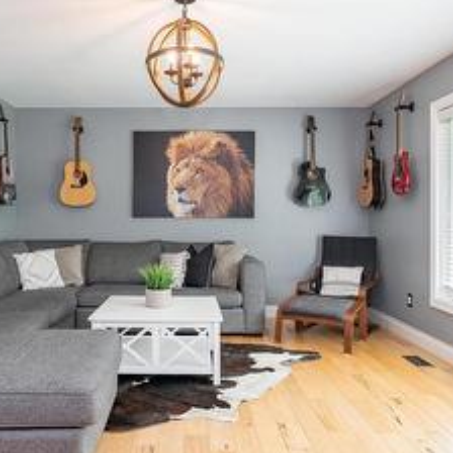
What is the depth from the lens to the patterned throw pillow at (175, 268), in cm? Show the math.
Edges: (174, 251), (174, 288)
Actual size parallel to the image plane ≈ 35.0 cm
Apparent size = 288 - 251 = 37 px
Focal length ≈ 480 px
Distance from the camera = focal length * actual size / apparent size = 480 * 35.0 / 37 = 454.1 cm
